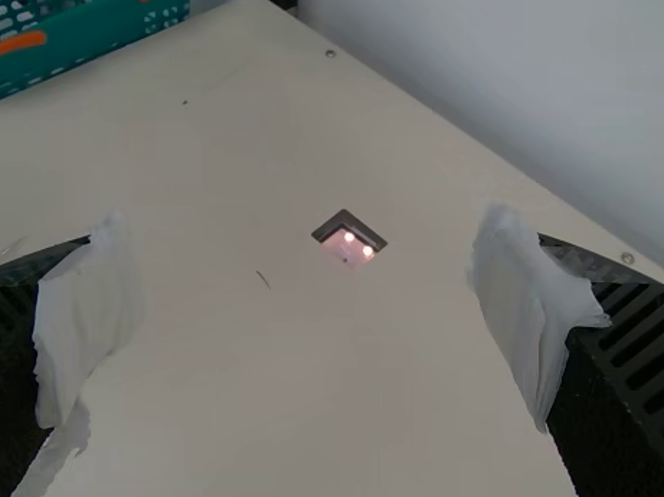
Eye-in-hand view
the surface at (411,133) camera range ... 673 mm
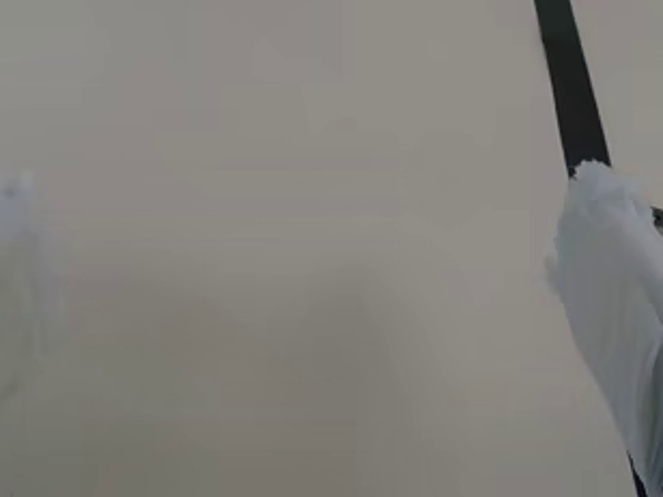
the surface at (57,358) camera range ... 321 mm
